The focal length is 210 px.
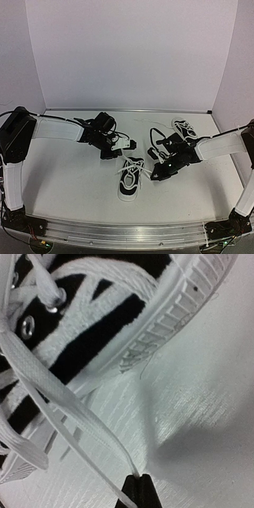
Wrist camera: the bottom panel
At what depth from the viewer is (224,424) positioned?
0.284ft

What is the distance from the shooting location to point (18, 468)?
0.118m

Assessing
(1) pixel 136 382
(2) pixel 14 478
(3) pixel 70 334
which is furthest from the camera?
(2) pixel 14 478

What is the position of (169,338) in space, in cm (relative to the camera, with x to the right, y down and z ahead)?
(1.9, -1.9, 9.3)

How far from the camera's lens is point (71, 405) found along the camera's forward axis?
7.0 centimetres

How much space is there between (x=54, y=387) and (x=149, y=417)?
5.3cm

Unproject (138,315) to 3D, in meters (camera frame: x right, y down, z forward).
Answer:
(0.003, -0.021, 0.065)

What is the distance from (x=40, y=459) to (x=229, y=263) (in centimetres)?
11.7

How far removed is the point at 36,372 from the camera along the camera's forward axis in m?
0.064

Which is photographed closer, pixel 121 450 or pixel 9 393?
pixel 9 393

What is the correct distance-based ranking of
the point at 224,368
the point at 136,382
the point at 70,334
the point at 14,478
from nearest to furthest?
the point at 70,334
the point at 224,368
the point at 136,382
the point at 14,478

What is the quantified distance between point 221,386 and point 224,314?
3.2 cm

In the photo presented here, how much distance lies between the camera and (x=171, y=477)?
0.101m

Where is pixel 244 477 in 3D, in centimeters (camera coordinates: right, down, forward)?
(5.5, 4.6, 8.3)

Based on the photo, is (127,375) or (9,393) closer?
(9,393)

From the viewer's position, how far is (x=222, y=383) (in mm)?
86

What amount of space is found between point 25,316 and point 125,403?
0.212 ft

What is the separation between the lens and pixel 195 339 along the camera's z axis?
0.296ft

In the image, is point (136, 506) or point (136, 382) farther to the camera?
point (136, 382)

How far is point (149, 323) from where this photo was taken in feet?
0.229

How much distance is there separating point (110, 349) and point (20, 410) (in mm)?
42

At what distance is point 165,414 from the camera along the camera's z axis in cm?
10.0
